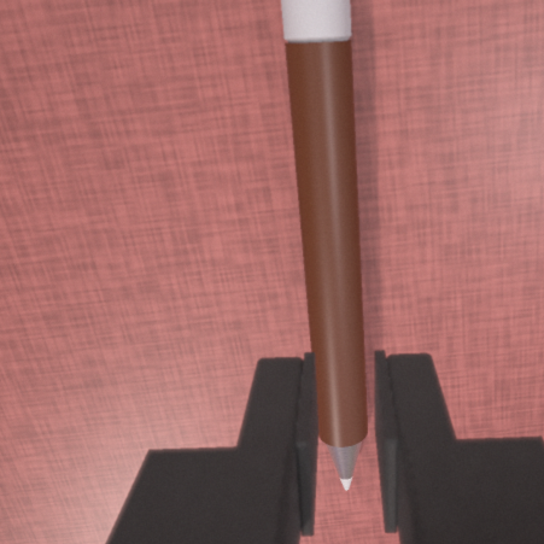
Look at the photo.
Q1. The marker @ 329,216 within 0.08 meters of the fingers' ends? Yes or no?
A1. Yes

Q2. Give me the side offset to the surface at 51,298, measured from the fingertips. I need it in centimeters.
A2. left by 8.4

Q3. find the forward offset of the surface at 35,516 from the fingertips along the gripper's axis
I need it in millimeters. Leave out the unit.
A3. 68

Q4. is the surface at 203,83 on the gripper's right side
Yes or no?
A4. No

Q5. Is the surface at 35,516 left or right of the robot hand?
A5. left

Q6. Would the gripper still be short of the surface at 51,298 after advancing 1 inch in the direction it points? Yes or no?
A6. Yes

